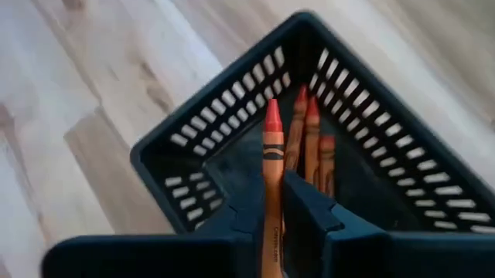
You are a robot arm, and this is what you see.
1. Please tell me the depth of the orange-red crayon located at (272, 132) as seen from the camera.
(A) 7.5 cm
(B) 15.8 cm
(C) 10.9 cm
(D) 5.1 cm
(C)
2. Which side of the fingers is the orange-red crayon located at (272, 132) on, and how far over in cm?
Left by 0.2 cm
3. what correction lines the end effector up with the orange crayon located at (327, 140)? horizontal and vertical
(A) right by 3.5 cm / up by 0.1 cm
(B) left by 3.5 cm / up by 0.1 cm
(A)
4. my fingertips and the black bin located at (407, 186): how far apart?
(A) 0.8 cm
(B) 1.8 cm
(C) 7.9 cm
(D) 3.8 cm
(C)
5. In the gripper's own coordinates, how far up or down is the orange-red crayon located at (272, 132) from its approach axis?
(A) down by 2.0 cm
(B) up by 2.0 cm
(B)
